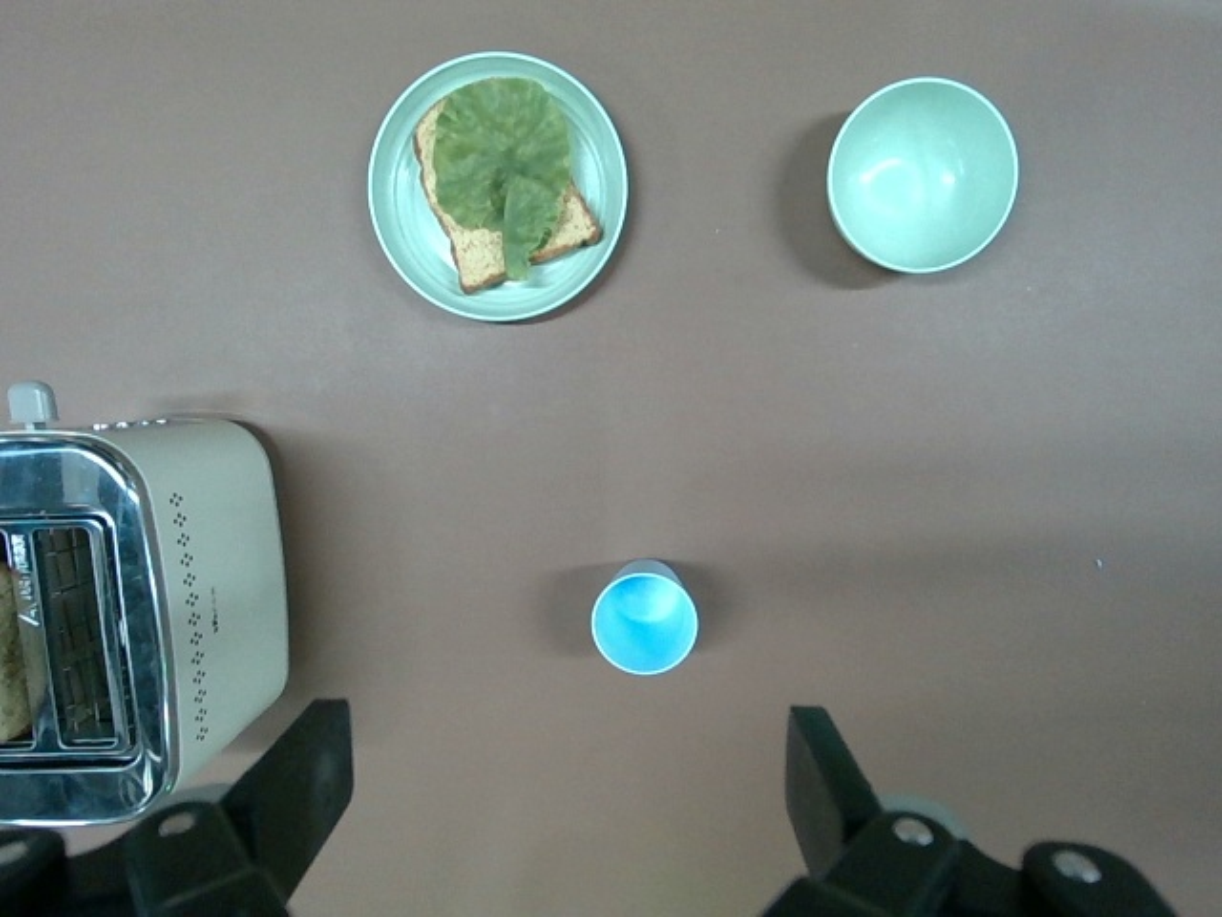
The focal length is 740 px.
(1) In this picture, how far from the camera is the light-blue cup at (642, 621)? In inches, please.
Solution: 23.6 in
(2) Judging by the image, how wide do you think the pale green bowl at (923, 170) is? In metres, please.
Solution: 0.130 m
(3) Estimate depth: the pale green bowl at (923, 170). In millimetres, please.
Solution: 560 mm
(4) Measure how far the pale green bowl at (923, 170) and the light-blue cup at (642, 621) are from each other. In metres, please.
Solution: 0.412 m
